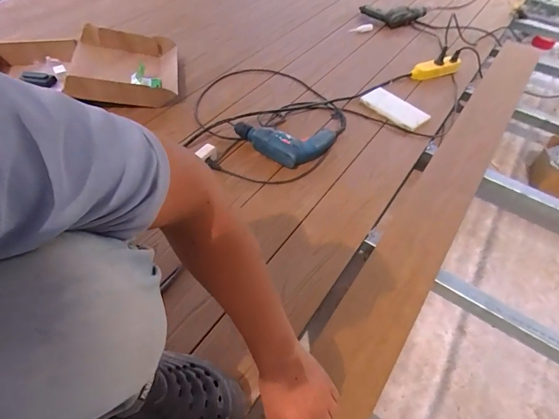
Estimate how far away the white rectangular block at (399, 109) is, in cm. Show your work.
Edges: (367, 93), (421, 124)
True size ≈ 20.2 cm
Size in pixels = √((421 - 367)² + (124 - 93)²) = 62 px
Focal length ≈ 350 px
Distance from the camera = focal length · true size / size in pixels = 350 · 20.2 / 62 = 114.0 cm
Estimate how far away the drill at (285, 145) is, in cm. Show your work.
Edges: (233, 129), (336, 138)
True size ≈ 29.1 cm
Size in pixels = √((336 - 233)² + (138 - 129)²) = 103 px
Distance from the camera = focal length · true size / size in pixels = 350 · 29.1 / 103 = 98.9 cm
